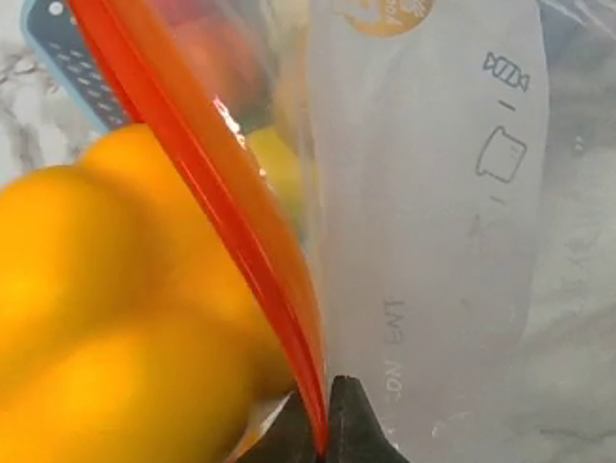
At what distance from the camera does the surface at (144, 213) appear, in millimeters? It's about 145 mm away.
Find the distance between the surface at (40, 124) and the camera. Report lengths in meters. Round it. 0.61 m, roughly.
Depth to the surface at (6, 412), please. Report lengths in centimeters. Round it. Around 13 cm.
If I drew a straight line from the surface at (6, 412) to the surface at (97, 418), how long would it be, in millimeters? I get 18 mm.
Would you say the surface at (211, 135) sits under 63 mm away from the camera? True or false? False.
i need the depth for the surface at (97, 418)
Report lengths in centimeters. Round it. That's 13 cm.
